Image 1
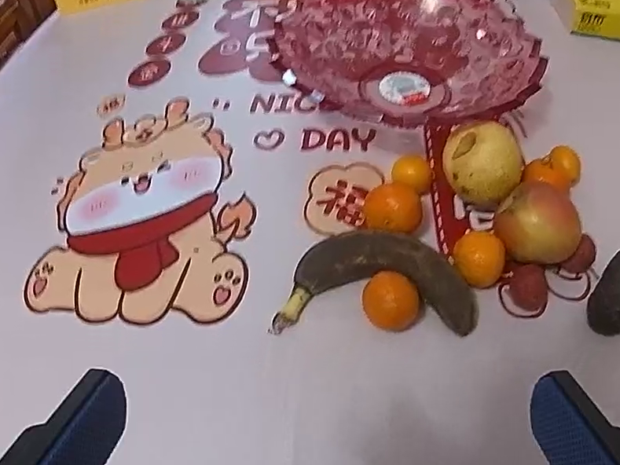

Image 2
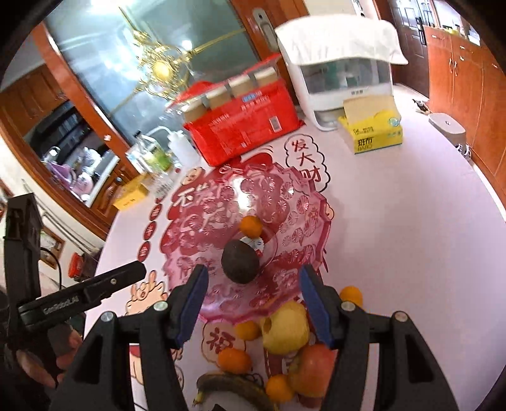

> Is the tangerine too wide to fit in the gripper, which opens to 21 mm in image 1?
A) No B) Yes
B)
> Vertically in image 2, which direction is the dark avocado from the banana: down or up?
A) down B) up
B)
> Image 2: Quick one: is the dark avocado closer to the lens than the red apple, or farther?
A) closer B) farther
B)
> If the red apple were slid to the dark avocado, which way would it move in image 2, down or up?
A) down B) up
B)
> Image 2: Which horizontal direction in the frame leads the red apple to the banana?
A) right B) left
B)
